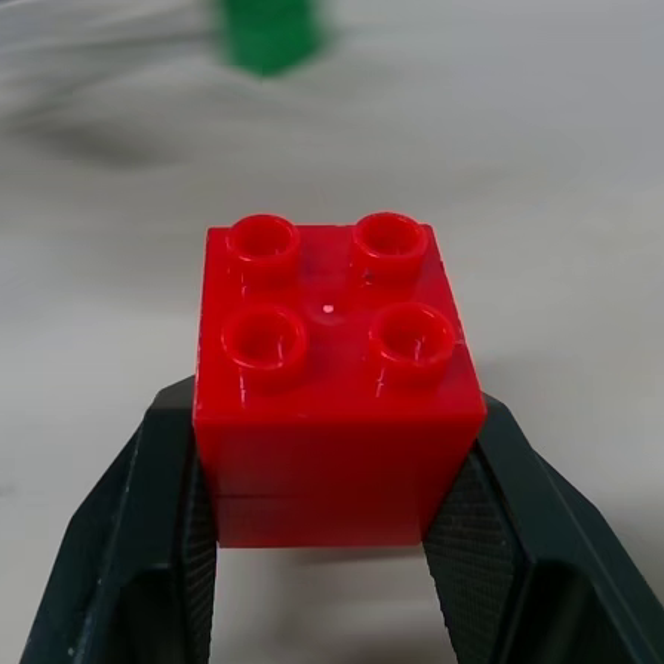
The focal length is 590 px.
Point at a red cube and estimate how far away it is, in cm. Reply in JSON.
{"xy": [340, 411], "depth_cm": 6.4}
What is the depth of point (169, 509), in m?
0.061
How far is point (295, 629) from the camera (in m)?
0.080
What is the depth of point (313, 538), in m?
0.081
